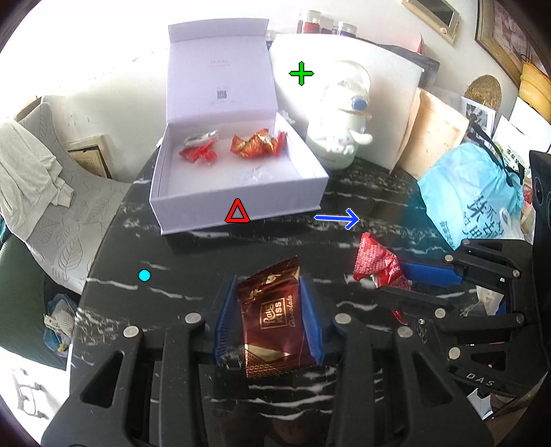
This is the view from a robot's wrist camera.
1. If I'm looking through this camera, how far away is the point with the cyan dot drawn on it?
21.4 cm.
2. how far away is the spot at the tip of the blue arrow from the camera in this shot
29.8 cm.
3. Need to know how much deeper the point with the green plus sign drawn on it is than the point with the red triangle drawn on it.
9.1 cm.
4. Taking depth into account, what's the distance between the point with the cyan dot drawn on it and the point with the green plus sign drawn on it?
44.8 cm.
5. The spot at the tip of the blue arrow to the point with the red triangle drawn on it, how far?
17.2 cm.
